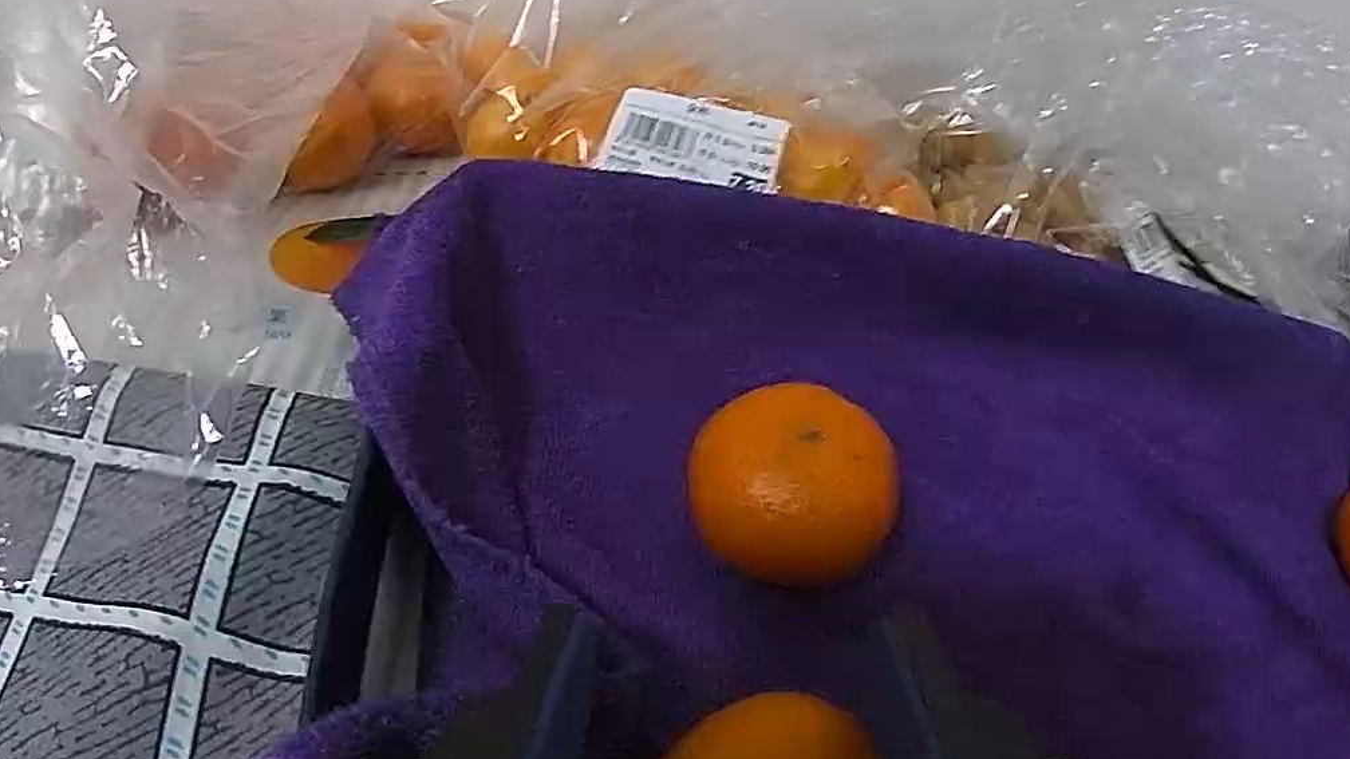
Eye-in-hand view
(1) A helper must lay a rope straight from the camera to one object. Which requires the shortest rope, the shiny round orange citrus fruit at <794, 490> or the barcode label at <660, 133>? Answer in JSON.
Solution: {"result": "the shiny round orange citrus fruit"}
(2) Someone ordered these by distance from the lens, farthest first: the barcode label at <660, 133>, then the shiny round orange citrus fruit at <794, 490>. Is that wrong or correct? Answer in JSON.
Solution: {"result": "correct"}
(3) On a centred gripper, which side is a bumper pad against the purple terry towel at <1129, 459> least needed, left or right? Answer in JSON.
Solution: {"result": "left"}
(4) Sweeping your gaze up the frame from its lower edge, which would you notice first, the shiny round orange citrus fruit at <794, 490> or the barcode label at <660, 133>? Answer in JSON.
Solution: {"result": "the shiny round orange citrus fruit"}
